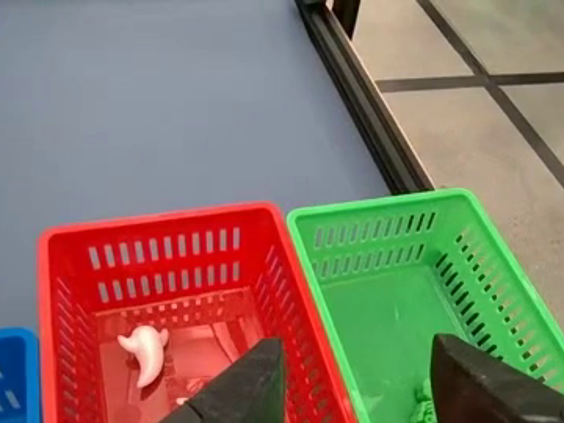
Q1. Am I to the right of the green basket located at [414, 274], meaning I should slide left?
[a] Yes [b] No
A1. b

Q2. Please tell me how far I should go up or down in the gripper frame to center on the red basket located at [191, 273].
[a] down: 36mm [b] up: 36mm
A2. a

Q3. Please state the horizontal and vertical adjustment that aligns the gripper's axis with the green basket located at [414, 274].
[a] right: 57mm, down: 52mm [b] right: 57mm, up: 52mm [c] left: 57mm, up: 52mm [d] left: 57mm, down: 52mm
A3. a

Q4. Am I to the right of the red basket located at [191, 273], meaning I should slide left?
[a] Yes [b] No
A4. a

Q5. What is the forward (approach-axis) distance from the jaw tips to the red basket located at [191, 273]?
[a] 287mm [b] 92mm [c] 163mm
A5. c

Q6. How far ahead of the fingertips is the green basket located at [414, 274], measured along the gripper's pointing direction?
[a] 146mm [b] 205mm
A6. b

